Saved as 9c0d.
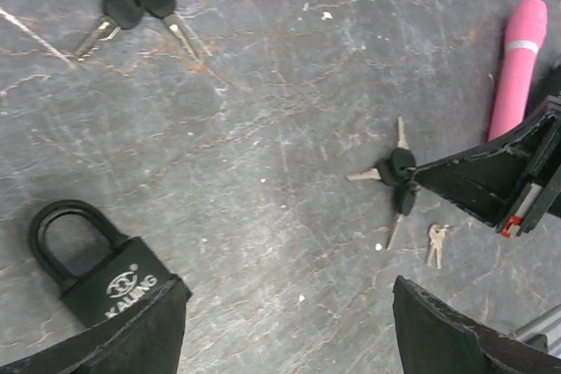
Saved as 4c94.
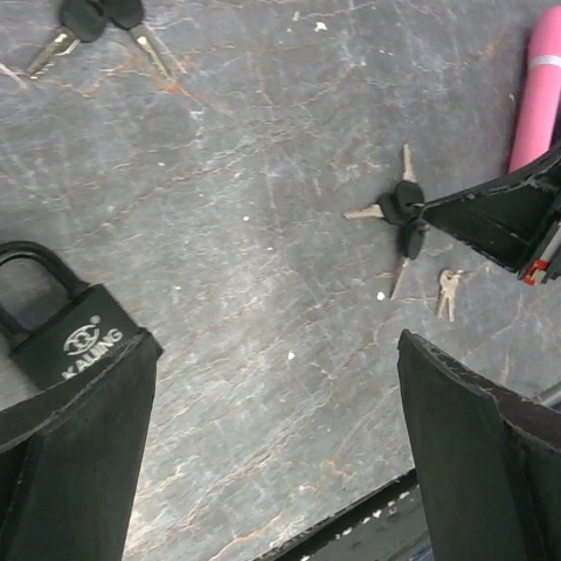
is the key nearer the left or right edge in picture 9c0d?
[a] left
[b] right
[a]
